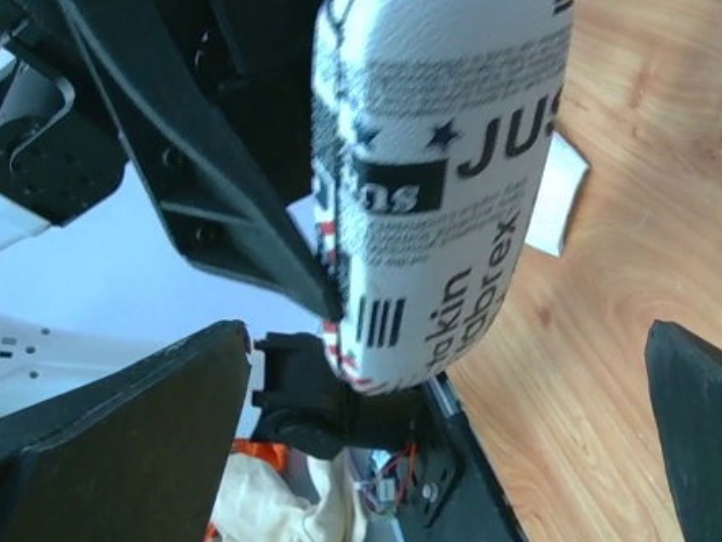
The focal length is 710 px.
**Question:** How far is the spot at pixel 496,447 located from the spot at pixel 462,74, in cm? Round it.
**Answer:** 41

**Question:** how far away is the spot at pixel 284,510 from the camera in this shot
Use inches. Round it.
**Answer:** 32

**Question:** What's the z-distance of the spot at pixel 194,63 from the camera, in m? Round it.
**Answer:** 0.24

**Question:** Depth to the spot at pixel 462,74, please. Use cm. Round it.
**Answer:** 15

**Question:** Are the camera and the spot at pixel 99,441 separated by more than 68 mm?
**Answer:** Yes.

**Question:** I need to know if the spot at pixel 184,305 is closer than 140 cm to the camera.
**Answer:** Yes.

